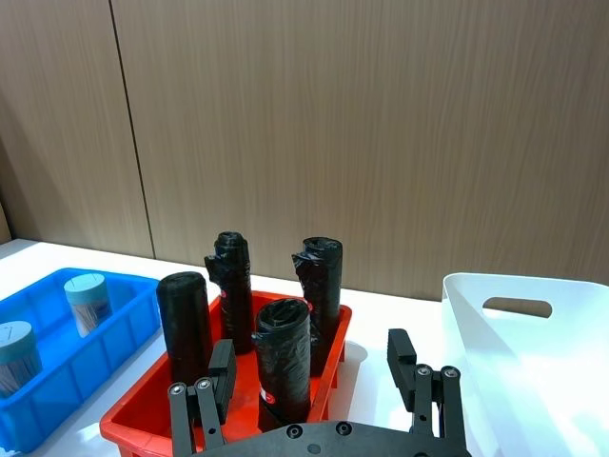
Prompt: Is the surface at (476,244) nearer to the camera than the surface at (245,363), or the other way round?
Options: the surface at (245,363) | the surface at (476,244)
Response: the surface at (245,363)

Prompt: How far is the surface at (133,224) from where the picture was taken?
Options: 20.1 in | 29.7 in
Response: 29.7 in

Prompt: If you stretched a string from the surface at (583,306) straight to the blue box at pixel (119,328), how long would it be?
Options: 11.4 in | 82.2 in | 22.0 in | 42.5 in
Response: 22.0 in

